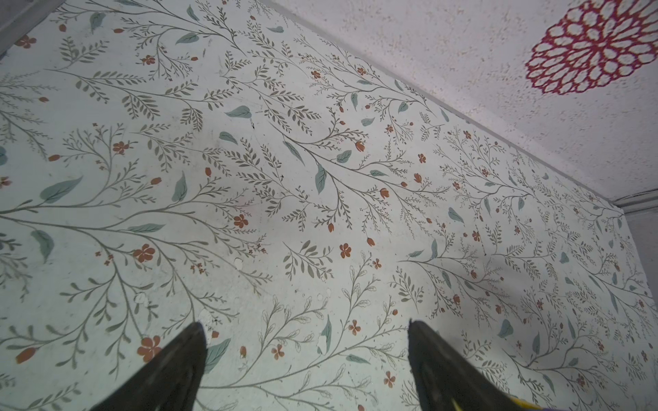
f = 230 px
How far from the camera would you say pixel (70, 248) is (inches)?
7.8 inches.
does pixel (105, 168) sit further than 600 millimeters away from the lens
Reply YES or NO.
NO.
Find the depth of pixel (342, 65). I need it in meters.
0.390 meters.
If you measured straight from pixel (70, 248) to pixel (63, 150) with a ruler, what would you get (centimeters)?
9.1 centimeters.
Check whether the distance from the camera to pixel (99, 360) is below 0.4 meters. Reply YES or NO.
YES.
